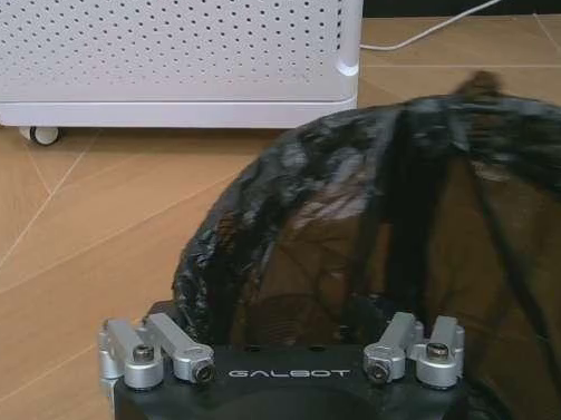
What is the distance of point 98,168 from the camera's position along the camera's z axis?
0.666 meters

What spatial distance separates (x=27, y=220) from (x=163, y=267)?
0.759 feet

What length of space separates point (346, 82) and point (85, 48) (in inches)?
14.32

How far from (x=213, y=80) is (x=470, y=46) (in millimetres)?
541

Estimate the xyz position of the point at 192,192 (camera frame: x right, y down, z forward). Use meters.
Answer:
(-0.127, -0.025, 0.619)

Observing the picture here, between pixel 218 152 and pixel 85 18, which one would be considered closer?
pixel 85 18

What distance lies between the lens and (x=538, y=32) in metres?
0.881

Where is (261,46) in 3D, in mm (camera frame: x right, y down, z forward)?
(-25, -209, 556)

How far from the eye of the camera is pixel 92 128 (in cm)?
74.6

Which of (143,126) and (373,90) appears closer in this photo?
(143,126)

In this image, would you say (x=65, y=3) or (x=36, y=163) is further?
(x=36, y=163)

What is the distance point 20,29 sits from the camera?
1.908 feet

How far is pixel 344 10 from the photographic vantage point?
1.713 ft

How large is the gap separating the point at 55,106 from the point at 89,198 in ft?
0.584

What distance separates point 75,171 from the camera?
66.4cm

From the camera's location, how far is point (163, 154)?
68.2 centimetres

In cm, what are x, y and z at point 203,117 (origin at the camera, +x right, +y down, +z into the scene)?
(-11.6, -13.9, 65.1)

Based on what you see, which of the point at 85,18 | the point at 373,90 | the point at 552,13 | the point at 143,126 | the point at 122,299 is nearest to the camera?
the point at 122,299

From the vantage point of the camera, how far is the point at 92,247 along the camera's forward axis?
553 mm

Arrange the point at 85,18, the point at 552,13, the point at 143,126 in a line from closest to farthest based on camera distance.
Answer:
1. the point at 85,18
2. the point at 143,126
3. the point at 552,13

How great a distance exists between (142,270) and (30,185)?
270 millimetres

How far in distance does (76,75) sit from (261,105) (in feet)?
0.914

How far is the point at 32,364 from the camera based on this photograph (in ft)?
1.447
